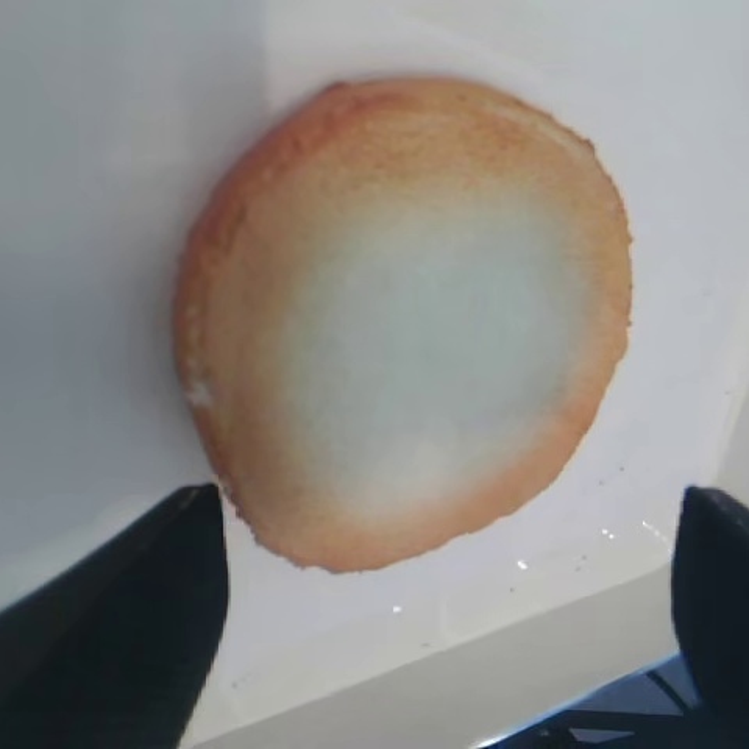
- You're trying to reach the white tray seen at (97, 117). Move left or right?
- left
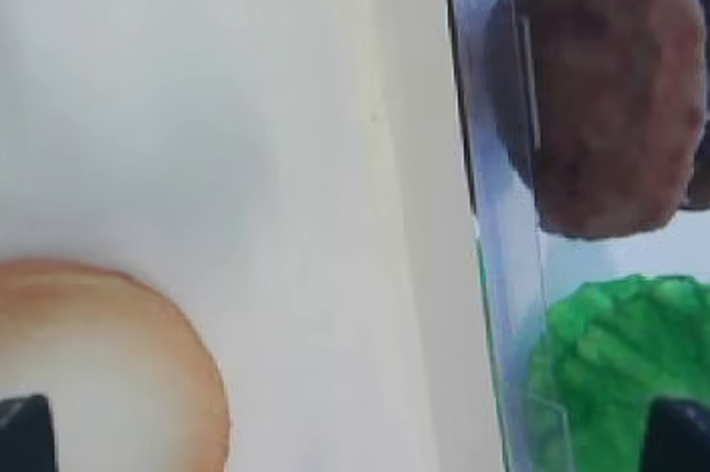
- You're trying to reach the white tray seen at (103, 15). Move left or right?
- left
